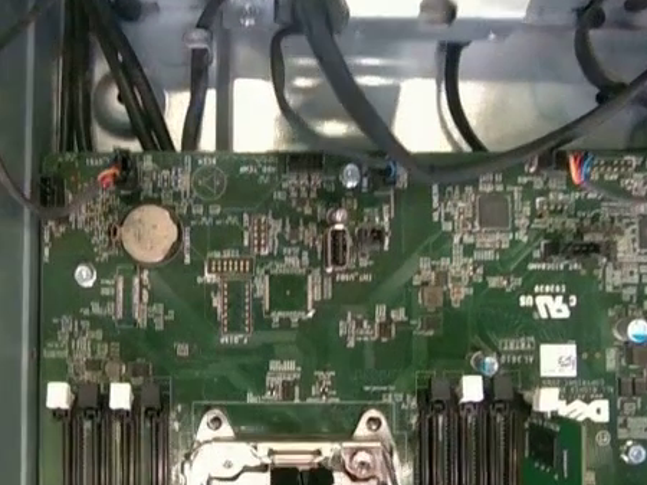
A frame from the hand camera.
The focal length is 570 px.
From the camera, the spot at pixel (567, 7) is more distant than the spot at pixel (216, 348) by 0.039 m.
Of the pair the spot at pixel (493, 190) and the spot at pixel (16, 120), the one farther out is the spot at pixel (493, 190).
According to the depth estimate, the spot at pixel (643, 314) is 0.213 m from the camera.
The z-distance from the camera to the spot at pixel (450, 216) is 0.210 m.
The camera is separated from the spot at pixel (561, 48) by 0.234 m.
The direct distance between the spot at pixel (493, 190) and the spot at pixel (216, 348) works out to 0.114 m.
